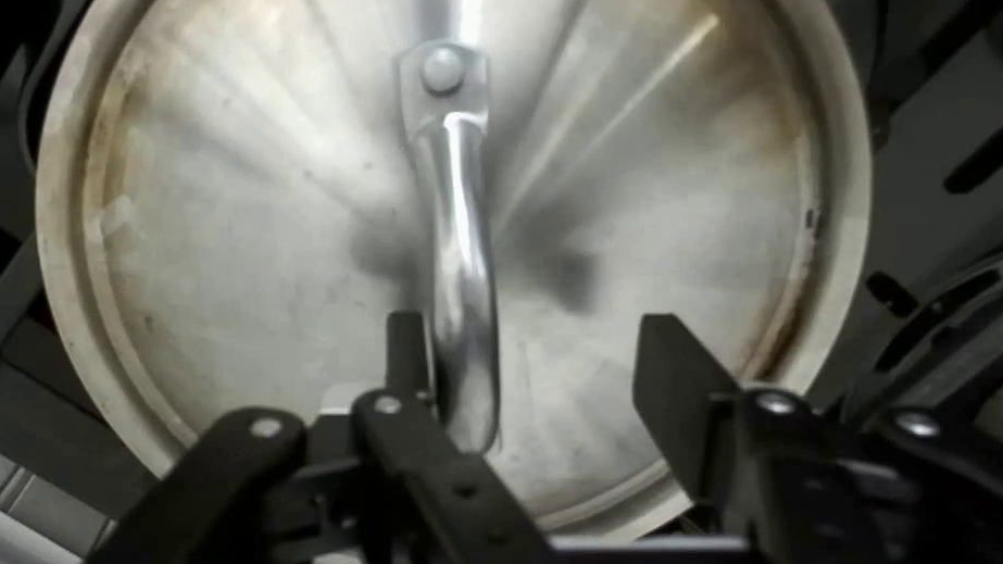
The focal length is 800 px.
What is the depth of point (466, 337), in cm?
14.2
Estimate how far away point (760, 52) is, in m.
0.17
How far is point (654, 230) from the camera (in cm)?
18.2
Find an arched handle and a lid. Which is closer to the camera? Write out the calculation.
Arched handle: at (463, 266), depth: about 14.3 cm
Lid: at (252, 199), depth: about 18.1 cm
Comparison: 14.3 < 18.1
Closer to the camera: arched handle
